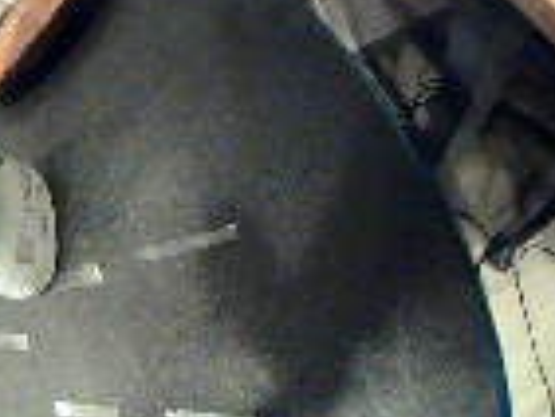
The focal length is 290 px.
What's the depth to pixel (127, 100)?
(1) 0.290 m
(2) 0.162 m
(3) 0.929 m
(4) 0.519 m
2
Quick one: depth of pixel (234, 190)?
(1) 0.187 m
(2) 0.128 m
2
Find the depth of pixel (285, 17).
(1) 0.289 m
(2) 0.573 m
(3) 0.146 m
3
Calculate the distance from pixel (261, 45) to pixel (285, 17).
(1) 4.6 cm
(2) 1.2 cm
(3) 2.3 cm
3
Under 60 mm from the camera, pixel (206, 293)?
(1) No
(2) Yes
1
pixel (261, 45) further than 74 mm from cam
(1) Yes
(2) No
1
